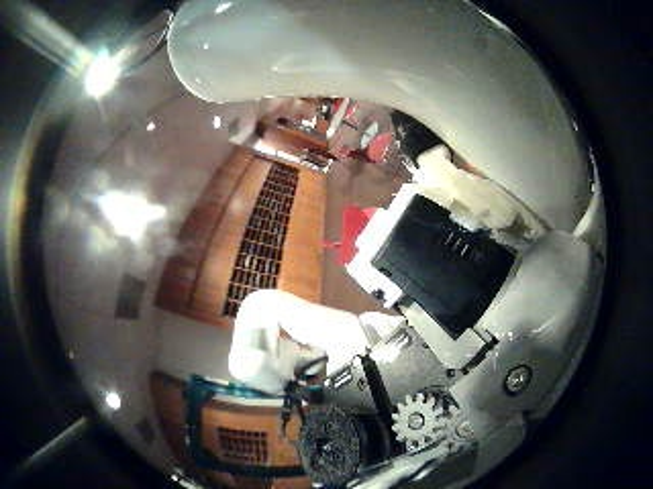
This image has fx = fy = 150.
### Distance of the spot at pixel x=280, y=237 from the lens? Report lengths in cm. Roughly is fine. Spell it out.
Three hundred sixteen centimetres

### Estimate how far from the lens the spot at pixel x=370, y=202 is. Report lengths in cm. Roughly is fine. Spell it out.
Two hundred twenty-one centimetres

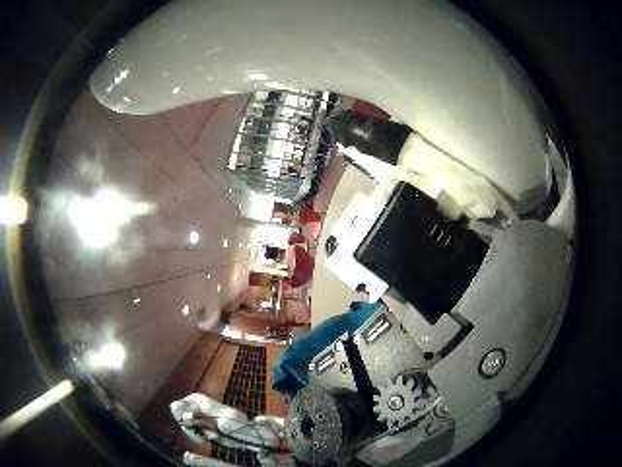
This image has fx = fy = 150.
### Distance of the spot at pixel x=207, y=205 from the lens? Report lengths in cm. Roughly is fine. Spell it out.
Three hundred thirty-two centimetres

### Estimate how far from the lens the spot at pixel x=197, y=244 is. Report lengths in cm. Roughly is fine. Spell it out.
Three hundred eleven centimetres

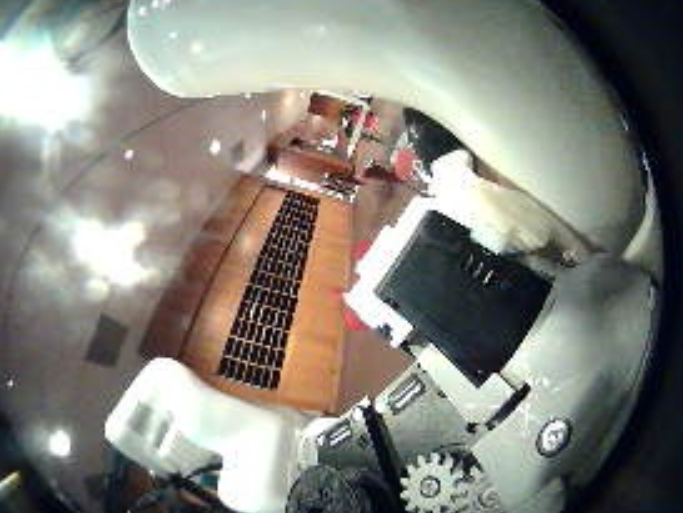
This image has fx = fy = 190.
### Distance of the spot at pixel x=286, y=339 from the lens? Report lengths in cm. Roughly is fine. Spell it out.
Two hundred fifty-eight centimetres

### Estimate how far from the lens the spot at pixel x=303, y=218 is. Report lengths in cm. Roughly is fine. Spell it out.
Three hundred ninety-one centimetres

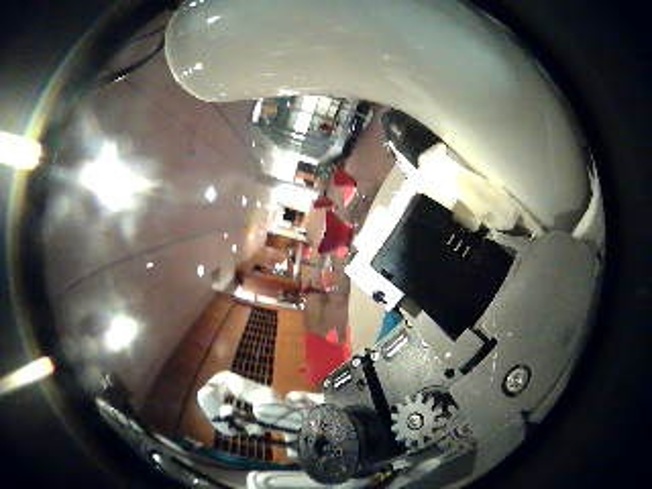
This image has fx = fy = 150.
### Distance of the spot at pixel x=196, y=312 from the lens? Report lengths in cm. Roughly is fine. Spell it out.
Two hundred eighty-five centimetres

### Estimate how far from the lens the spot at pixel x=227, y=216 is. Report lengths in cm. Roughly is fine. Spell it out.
Three hundred seventy-three centimetres

